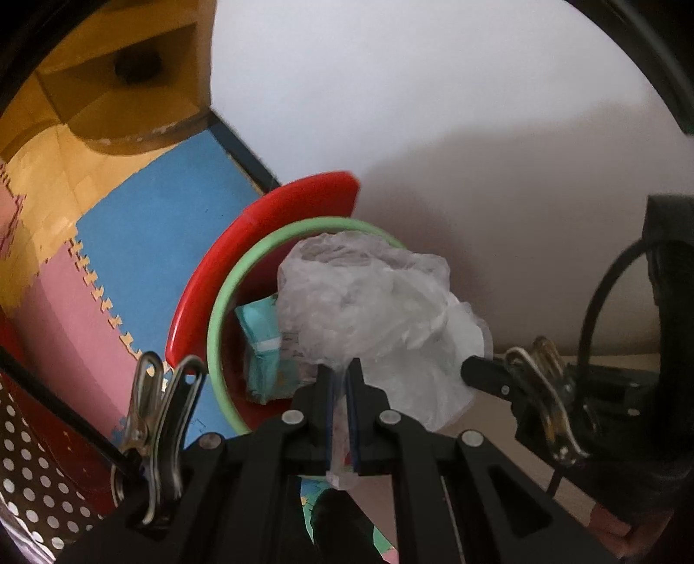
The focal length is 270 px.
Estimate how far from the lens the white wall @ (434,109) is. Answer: around 0.226 m
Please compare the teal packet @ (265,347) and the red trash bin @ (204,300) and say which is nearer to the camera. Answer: the red trash bin
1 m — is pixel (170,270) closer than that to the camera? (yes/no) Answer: yes
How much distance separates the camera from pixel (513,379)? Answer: around 0.109 m
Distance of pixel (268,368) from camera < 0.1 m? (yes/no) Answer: no
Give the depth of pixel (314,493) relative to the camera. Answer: around 0.616 m
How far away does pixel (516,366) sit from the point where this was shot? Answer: around 0.110 m
